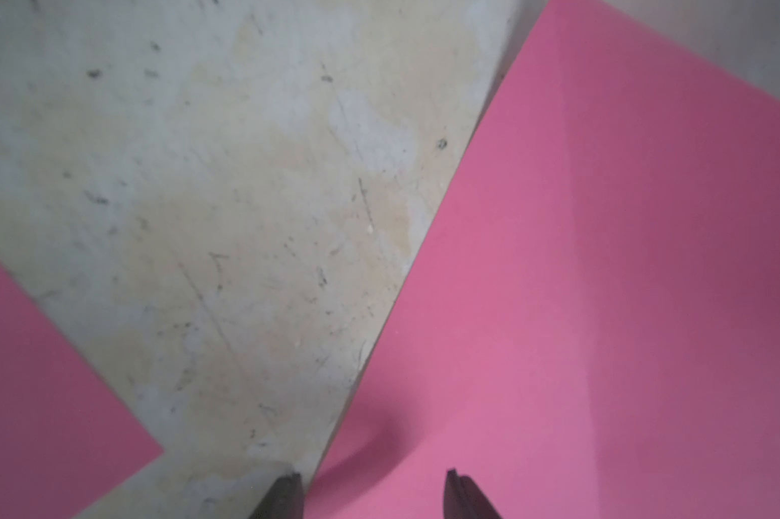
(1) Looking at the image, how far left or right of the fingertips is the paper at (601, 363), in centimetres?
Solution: 9.1 centimetres to the right.
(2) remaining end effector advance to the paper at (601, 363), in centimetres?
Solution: 3.9 centimetres.
